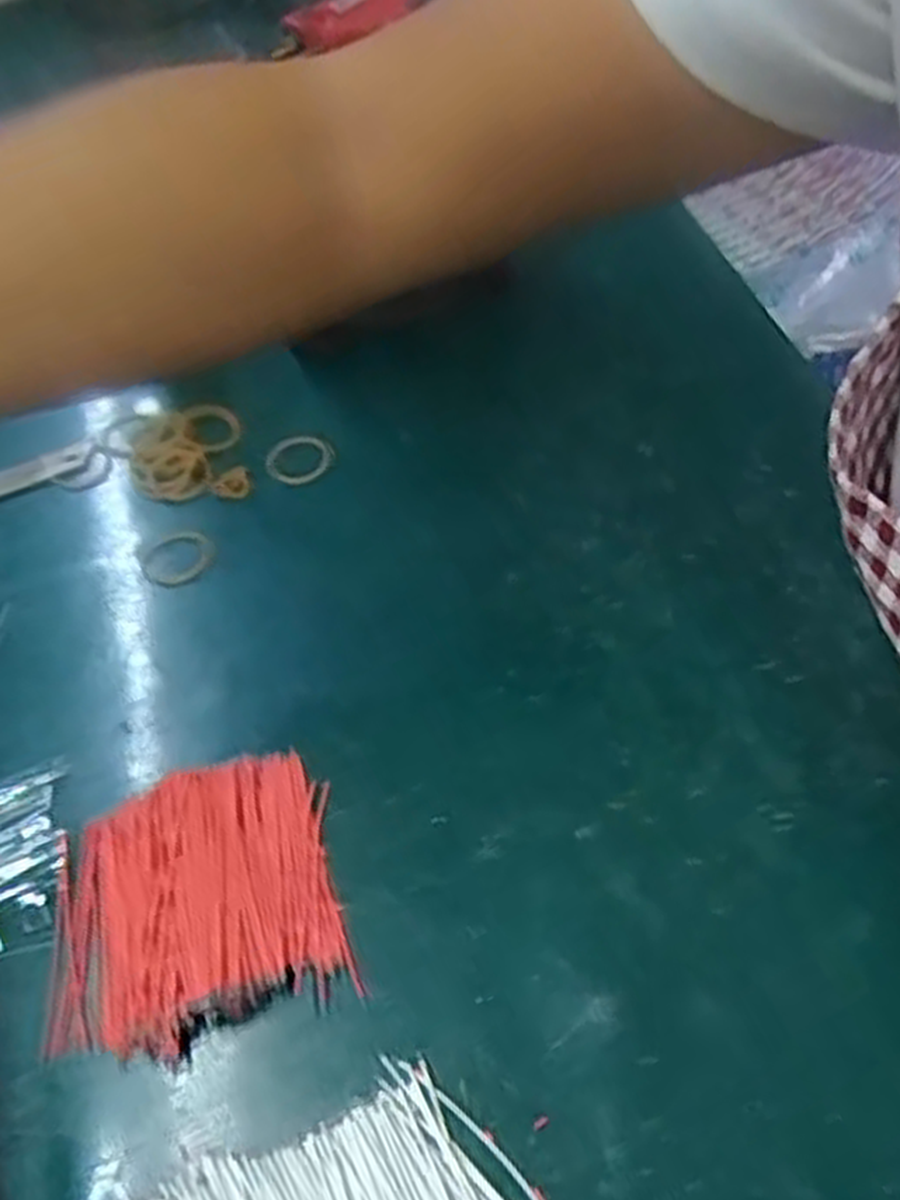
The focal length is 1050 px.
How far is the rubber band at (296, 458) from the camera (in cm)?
49.6
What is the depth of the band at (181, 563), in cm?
46.3
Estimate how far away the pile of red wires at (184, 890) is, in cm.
35.5
